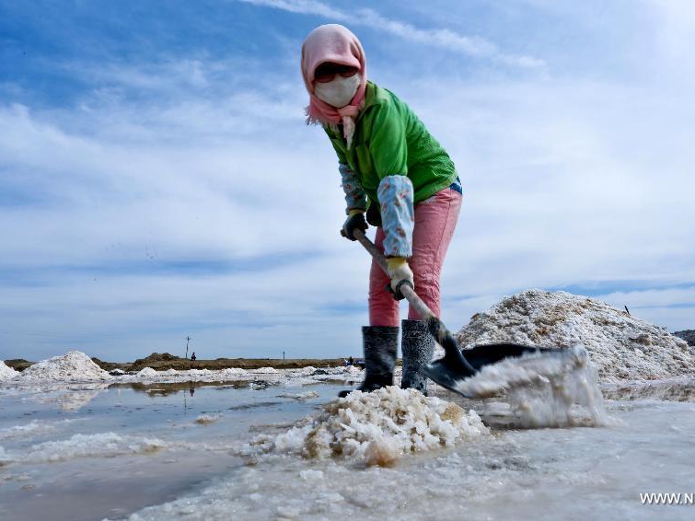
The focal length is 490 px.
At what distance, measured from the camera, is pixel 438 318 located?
2529 mm

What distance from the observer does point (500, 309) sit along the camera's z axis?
5.31 meters

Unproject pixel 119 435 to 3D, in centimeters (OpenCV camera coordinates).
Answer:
(-92, 71, 203)

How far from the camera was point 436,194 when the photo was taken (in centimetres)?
288

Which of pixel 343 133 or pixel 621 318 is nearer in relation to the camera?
pixel 343 133

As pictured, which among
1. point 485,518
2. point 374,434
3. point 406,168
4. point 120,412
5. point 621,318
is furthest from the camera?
point 621,318

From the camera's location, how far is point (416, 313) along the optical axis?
263cm

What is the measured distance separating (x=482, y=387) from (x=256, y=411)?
145cm

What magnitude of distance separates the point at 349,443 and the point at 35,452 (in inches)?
44.6

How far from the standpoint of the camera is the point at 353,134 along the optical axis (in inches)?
110

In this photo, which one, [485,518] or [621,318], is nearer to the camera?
[485,518]

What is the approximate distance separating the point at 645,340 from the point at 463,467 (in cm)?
465

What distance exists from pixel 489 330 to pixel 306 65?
333 centimetres

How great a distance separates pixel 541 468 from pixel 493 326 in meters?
3.90

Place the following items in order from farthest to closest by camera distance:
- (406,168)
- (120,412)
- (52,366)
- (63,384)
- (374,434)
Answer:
(52,366) → (63,384) → (120,412) → (406,168) → (374,434)

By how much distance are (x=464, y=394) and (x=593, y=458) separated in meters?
0.70

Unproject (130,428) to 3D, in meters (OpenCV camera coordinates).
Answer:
(-1.01, 0.79, 2.34)

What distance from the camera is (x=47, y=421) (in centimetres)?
276

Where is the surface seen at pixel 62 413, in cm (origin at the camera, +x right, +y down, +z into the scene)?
(-179, 96, 317)

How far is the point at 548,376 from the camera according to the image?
2.08 meters

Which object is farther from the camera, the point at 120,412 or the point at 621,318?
the point at 621,318

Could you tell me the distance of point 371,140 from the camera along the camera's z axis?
8.74ft

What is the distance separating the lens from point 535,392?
2.10 m
